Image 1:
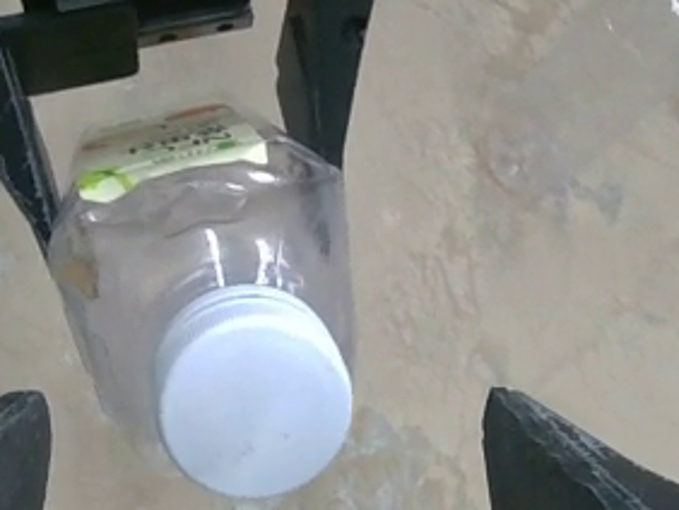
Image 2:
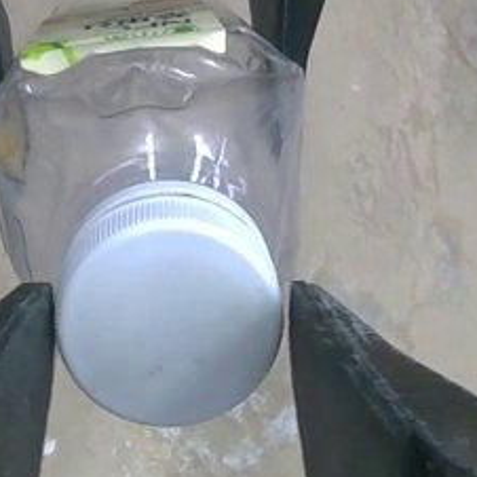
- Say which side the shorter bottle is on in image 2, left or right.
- Left
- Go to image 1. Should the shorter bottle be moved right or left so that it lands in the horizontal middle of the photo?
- Right
